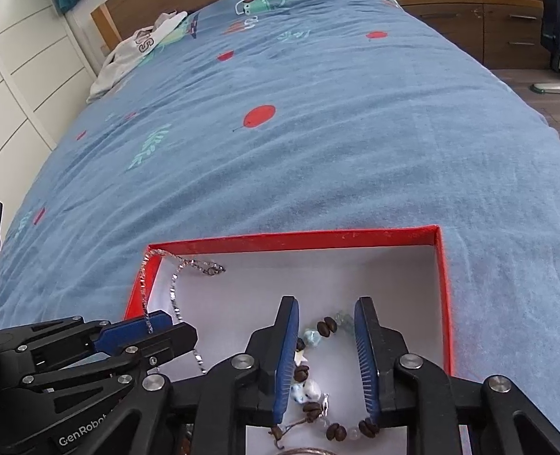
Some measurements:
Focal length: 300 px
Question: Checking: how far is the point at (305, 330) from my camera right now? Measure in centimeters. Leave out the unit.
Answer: 16.7

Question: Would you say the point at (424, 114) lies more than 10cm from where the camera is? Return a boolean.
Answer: true

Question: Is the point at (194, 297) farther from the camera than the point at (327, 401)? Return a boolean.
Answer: true

